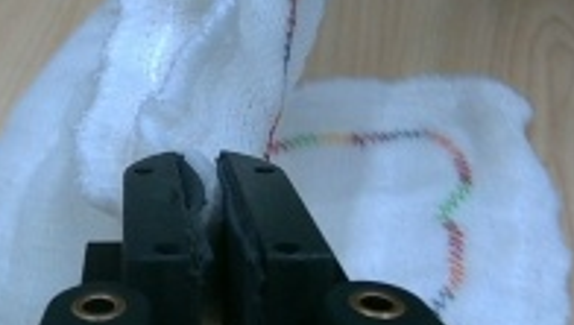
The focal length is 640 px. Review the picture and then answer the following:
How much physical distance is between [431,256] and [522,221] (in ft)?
0.10

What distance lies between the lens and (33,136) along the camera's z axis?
19.1 cm

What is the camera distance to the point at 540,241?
20.3 centimetres

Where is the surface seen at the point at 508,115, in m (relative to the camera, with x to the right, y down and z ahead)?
(0.071, -0.015, 0.233)

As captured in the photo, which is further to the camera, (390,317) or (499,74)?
(499,74)

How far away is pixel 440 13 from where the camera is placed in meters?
0.26

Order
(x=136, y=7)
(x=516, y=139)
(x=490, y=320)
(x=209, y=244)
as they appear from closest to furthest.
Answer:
(x=209, y=244), (x=136, y=7), (x=490, y=320), (x=516, y=139)

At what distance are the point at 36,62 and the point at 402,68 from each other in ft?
0.43

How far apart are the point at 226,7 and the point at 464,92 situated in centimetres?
14.2

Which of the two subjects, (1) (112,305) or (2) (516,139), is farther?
(2) (516,139)

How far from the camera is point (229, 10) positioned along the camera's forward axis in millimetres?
114

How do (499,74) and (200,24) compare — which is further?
(499,74)

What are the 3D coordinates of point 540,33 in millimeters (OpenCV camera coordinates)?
(89, -46, 261)

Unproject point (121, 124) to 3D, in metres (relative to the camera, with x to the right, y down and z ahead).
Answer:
(-0.028, -0.006, 0.104)

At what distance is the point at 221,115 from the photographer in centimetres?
11.0

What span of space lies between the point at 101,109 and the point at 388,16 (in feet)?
0.57

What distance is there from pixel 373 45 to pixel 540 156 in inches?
2.69

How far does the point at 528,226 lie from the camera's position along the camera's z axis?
0.675 ft

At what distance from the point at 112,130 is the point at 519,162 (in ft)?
0.51

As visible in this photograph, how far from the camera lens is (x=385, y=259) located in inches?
7.57

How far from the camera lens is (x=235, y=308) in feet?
0.29

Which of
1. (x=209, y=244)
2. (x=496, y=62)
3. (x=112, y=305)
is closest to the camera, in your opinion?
(x=112, y=305)

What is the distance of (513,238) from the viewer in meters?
0.20
